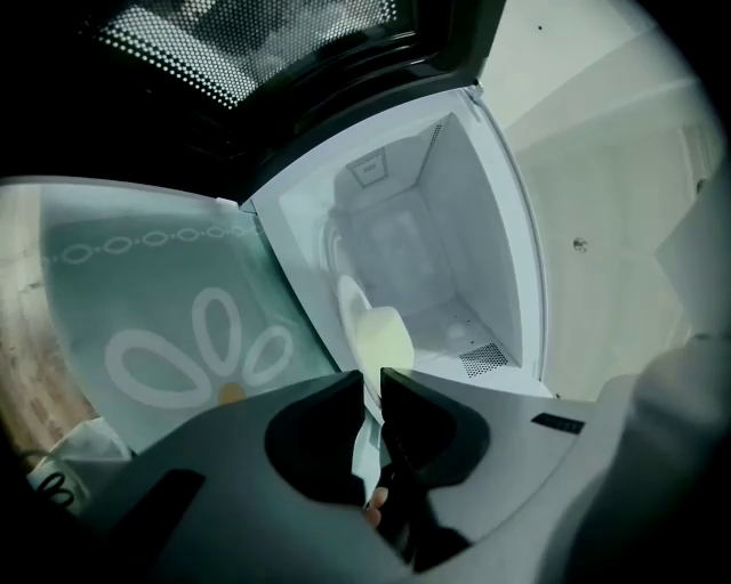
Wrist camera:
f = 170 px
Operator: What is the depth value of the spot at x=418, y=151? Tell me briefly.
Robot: That's 17.7 cm.
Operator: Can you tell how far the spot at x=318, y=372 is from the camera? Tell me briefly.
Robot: Around 18.0 cm.
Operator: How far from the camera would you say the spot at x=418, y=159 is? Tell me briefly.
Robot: 20.4 cm or so.
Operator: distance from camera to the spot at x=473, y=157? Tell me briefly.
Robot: Roughly 11.4 cm.
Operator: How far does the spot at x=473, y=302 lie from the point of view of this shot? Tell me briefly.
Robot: The camera is 31.0 cm from the spot at x=473, y=302.
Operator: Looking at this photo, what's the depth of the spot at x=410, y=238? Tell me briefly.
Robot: Roughly 39.1 cm.
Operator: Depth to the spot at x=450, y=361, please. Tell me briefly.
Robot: Somewhere near 23.6 cm.
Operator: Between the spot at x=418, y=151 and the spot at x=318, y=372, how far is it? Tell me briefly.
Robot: Just about 29.3 cm.
